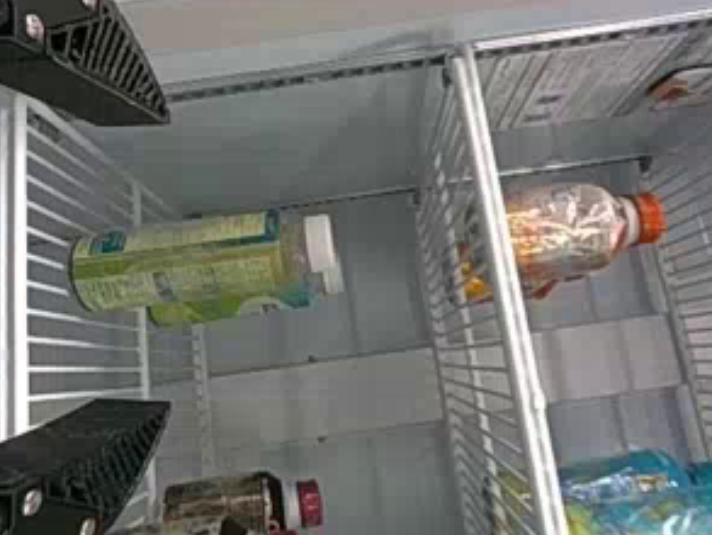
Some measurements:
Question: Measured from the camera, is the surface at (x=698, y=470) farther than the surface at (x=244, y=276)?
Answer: Yes.

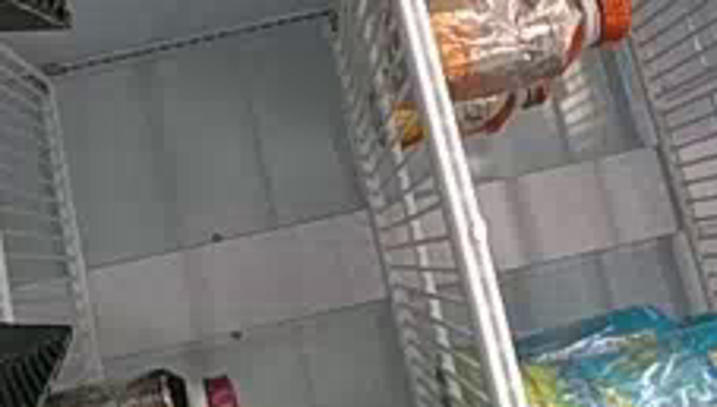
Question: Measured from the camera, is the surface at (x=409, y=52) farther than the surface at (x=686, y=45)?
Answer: No.

